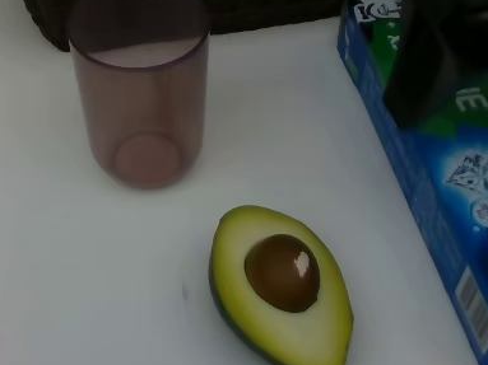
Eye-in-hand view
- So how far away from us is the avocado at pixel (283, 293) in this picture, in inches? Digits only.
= 14.1
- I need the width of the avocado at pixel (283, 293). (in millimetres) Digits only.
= 86
